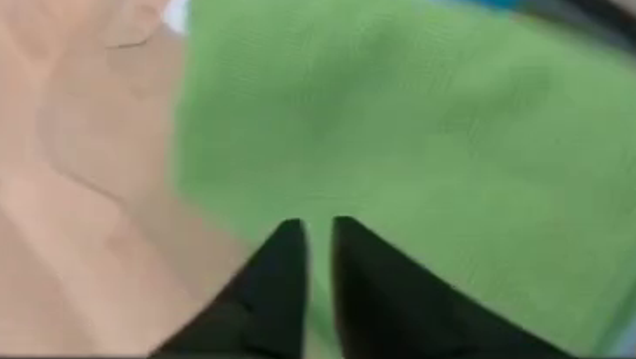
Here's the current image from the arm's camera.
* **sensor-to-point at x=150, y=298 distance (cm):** 34
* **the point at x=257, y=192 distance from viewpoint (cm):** 20
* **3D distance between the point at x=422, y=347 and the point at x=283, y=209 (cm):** 13
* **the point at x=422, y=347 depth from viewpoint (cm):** 7
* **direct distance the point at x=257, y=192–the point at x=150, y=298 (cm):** 18
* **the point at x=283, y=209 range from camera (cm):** 20
